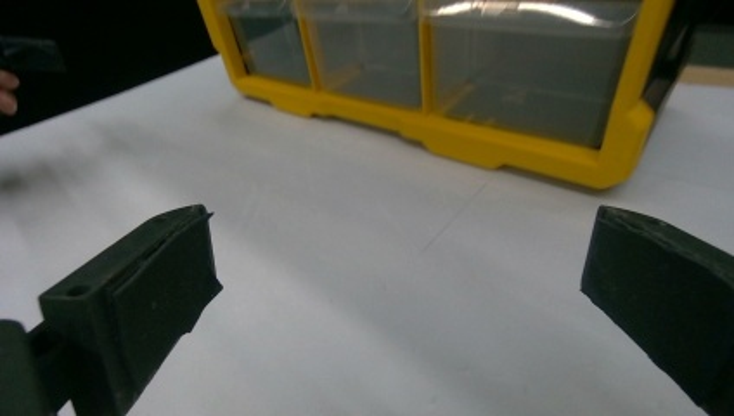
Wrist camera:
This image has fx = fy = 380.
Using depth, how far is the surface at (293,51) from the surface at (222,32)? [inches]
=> Estimated: 3.9 inches.
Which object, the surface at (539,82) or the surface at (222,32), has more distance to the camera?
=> That's the surface at (222,32).
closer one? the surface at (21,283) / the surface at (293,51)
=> The surface at (21,283) is closer.
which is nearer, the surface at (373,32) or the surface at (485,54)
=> The surface at (485,54), by the look of it.
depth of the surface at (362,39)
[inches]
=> Depth: 11.0 inches.
